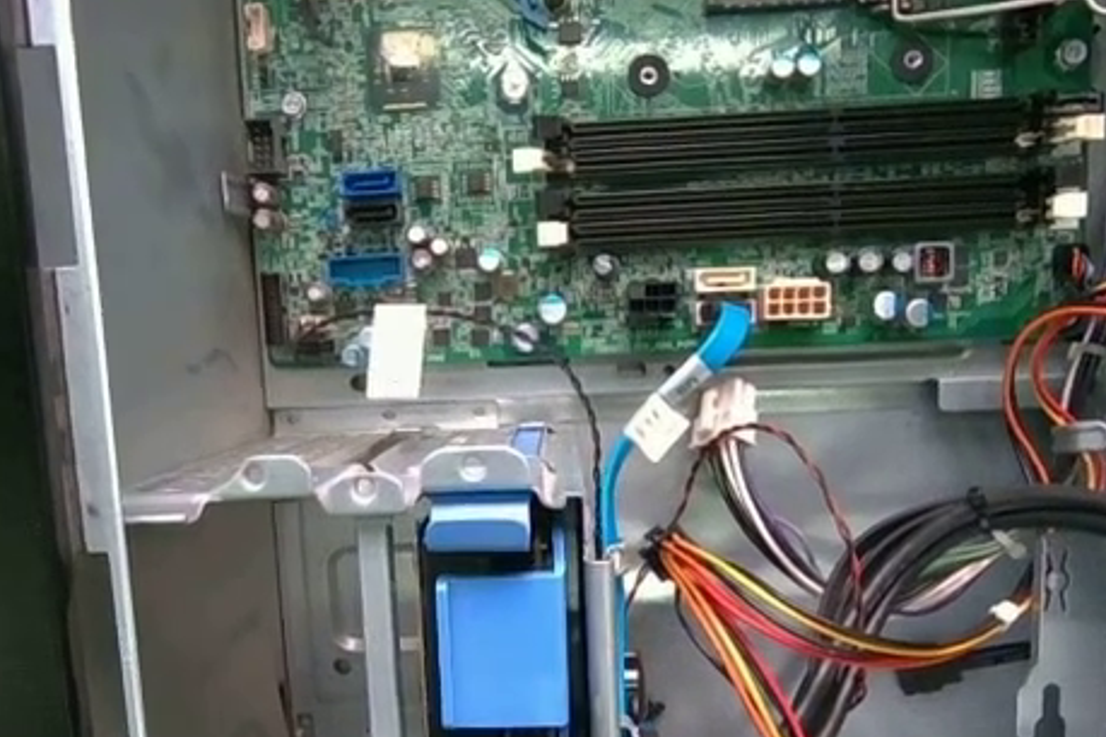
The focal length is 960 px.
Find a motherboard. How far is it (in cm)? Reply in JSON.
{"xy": [577, 116], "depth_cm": 27.7}
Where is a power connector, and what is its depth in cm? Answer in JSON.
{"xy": [726, 405], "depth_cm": 28.6}
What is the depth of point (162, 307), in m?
0.229
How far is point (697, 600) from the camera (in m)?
0.250
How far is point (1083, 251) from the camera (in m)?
0.264
